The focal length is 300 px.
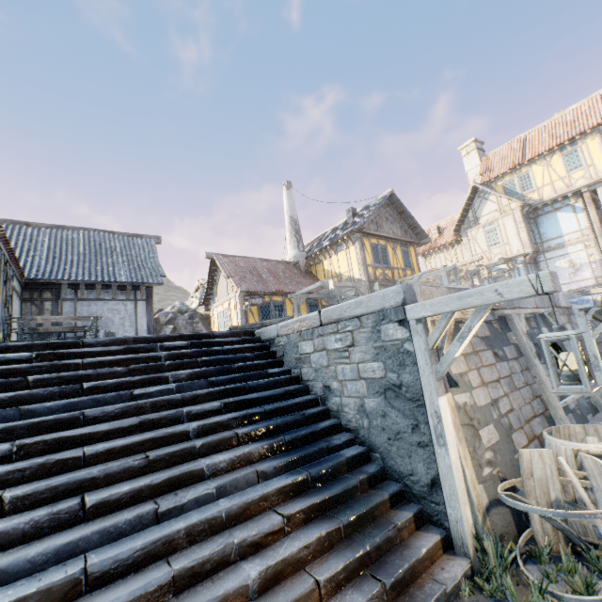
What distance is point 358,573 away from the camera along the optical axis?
2.97 meters

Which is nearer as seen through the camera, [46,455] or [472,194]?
[46,455]

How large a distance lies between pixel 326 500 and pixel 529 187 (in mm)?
24269

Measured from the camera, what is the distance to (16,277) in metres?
9.40

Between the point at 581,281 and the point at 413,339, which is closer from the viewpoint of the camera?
the point at 413,339

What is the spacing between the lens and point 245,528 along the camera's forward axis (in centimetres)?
301

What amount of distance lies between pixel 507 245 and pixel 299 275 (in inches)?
566

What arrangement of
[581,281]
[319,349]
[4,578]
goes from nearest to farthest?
[4,578], [319,349], [581,281]

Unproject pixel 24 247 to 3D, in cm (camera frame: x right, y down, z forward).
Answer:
(-1023, -197, 1115)

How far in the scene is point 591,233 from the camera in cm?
1795

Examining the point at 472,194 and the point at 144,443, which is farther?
the point at 472,194

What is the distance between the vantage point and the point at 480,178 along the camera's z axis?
24062mm

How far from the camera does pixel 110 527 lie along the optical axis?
273 centimetres

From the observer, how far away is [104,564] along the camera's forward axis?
97.0 inches

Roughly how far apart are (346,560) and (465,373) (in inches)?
114

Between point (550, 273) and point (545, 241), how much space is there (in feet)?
72.8

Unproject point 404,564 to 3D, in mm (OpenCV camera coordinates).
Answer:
(1039, 2638, 3010)

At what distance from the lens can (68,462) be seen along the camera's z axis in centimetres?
322

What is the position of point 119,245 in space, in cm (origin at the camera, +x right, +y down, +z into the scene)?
(-808, -250, 1344)

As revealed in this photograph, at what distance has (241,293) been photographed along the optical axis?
580 inches

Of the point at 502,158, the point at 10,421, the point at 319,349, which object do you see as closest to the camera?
the point at 10,421

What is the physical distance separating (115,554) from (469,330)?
12.8 feet

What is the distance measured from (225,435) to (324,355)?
2037mm
